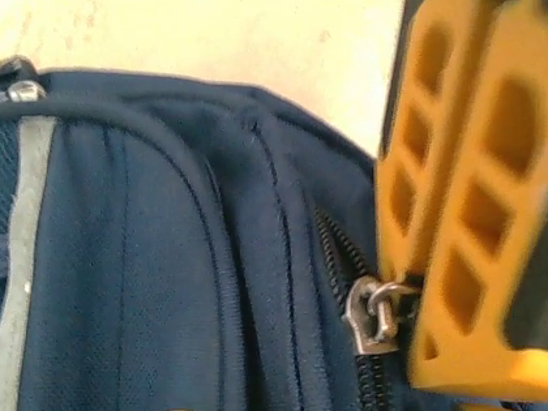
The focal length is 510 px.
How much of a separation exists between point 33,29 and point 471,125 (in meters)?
0.345

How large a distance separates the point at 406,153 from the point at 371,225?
0.151 ft

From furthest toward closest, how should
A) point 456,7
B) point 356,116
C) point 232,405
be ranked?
point 356,116 > point 232,405 > point 456,7

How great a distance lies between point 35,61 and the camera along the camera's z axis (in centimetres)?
33.1

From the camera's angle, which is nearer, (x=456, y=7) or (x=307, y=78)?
(x=456, y=7)

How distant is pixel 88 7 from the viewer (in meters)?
0.348

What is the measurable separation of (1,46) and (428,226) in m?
0.340

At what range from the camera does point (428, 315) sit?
0.077 meters

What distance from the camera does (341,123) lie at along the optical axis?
11.60 inches

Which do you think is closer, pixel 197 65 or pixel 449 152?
pixel 449 152

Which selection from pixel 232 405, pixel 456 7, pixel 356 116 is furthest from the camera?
pixel 356 116

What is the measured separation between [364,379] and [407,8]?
6.7cm

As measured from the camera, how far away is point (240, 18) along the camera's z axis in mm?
334

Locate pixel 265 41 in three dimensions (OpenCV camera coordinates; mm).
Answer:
(-5, -102, 325)

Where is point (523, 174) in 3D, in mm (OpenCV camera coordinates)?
(30, -4, 59)

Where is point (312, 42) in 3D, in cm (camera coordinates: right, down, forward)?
(2.4, -10.1, 32.2)

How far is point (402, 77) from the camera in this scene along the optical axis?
0.087 m

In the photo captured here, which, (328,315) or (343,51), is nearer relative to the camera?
(328,315)

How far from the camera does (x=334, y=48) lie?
1.044ft

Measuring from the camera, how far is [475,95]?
0.211ft

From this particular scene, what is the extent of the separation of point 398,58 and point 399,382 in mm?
60

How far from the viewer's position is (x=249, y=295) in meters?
0.103

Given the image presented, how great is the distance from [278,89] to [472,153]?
253 mm
